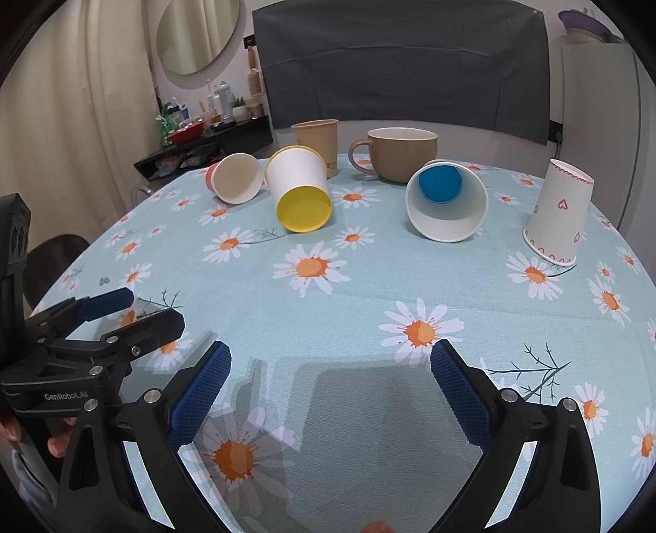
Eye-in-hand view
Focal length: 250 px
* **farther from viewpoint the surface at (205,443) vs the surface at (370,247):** the surface at (370,247)
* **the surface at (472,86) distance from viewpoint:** 58.8cm
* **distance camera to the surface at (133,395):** 12.4cm
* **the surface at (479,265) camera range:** 18.5cm
